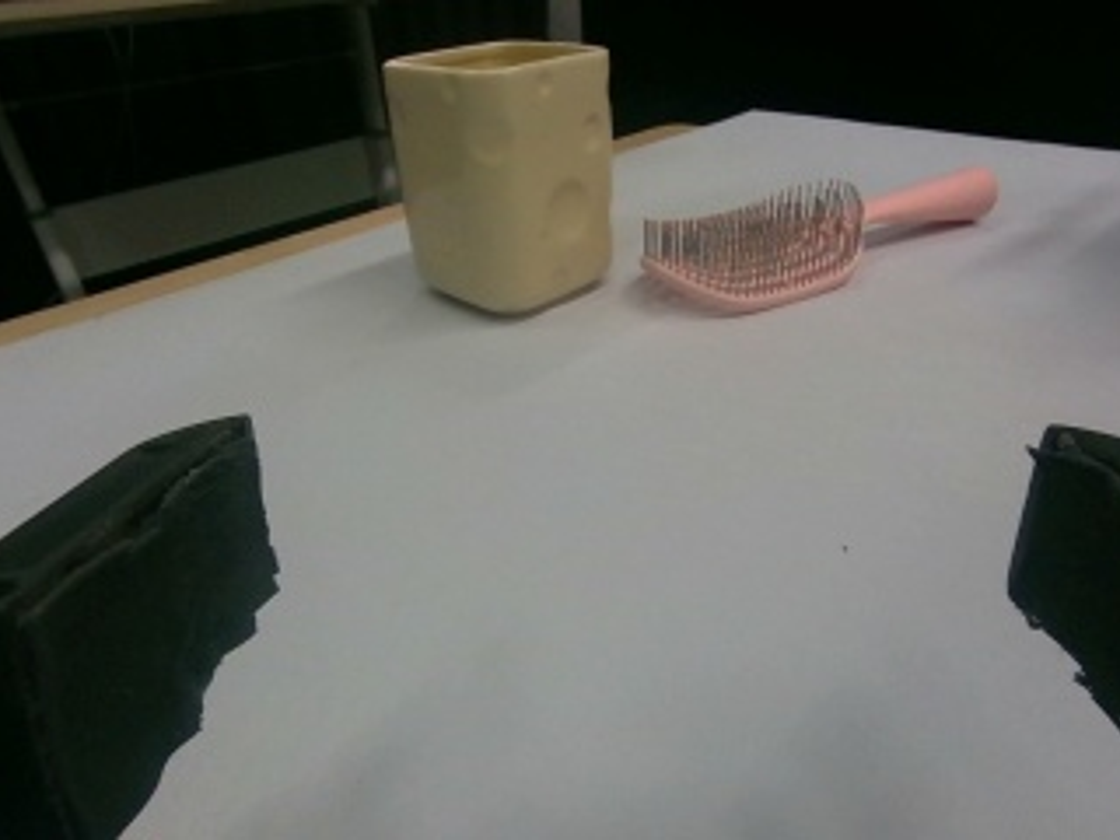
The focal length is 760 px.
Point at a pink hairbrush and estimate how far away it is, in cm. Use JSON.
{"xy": [754, 257], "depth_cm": 38.2}
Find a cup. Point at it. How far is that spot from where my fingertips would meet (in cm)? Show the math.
Where the fingertips would meet: at (632, 470), depth ~ 11.4 cm
Cup: at (498, 106), depth ~ 31.2 cm
Forward = object depth - fingertip depth = 31.2 - 11.4 = 19.8 cm
Right of the fingertips ~ -3.8 cm
Down from the fingertips ~ -13.7 cm
Distance = sqrt(forward**2 + right**2 + down**2) = sqrt(19.8**2 + (-3.8)**2 + (-13.7)**2) = 24.4 cm
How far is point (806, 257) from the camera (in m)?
0.384
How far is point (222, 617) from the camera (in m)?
0.080
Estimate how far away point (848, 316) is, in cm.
35.2
